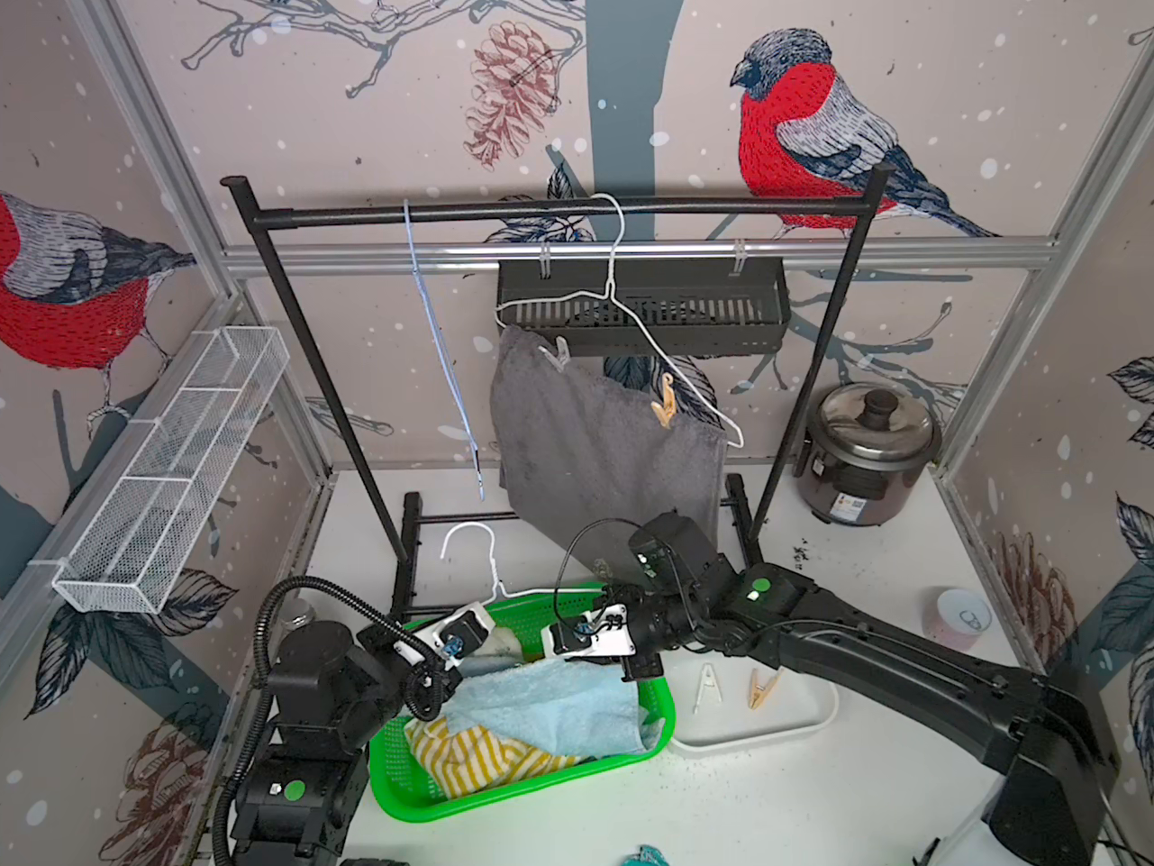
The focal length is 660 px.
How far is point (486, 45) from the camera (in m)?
0.79
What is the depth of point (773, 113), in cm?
84.1
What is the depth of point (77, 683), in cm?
71.2
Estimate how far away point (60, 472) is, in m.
0.71
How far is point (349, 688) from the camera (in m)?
0.54
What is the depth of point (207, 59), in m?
0.78
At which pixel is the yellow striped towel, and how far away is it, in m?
(460, 758), 0.818 m
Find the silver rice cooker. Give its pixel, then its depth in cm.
(868, 444), 100.5 cm
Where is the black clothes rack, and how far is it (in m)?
(859, 199), 0.666 m
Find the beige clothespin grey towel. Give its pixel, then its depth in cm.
(562, 358), 81.8 cm
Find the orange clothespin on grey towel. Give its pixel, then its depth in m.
(665, 412), 0.755 m
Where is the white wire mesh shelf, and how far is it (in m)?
(127, 549), 0.719 m
